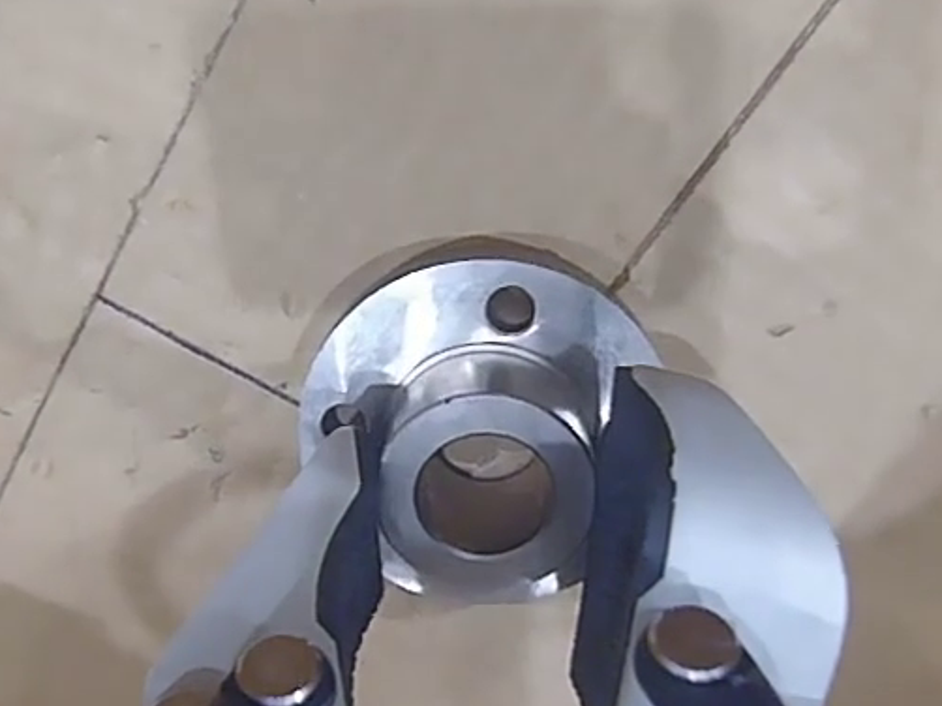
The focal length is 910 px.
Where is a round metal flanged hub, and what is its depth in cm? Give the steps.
Position in the image: (500, 357)
Edge pixels: (402, 588), (521, 260)
Span in the image = sqrt((521 - 402)^2 + (588 - 260)^2) = 349 px
Real span ≈ 5.1 cm
Distance = focal length * real span / span in the image = 910 * 5.1 / 349 = 13.3 cm
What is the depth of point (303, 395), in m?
0.127
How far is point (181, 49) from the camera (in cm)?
11.1
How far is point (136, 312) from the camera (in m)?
0.126
